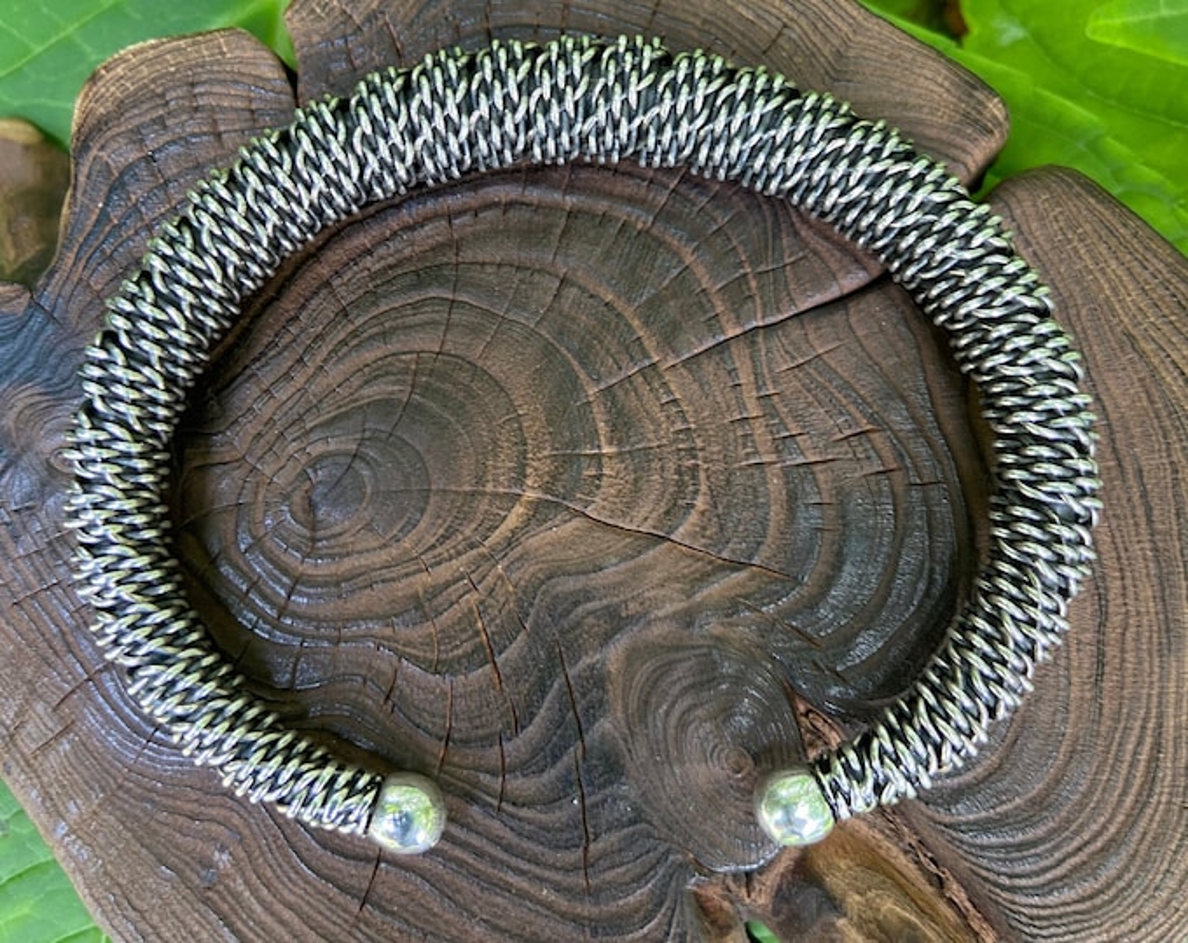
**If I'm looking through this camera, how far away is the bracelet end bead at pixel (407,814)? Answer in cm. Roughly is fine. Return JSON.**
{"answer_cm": 9}

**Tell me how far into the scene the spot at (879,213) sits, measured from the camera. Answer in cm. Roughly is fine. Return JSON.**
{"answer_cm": 10}

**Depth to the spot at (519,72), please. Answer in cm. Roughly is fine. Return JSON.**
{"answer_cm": 10}

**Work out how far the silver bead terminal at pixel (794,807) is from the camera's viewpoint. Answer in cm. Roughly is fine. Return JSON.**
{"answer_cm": 9}

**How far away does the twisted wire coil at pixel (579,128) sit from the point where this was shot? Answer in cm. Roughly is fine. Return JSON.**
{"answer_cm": 10}

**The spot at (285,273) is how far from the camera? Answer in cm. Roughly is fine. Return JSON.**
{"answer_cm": 10}

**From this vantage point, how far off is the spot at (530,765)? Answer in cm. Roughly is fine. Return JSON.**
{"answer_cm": 10}

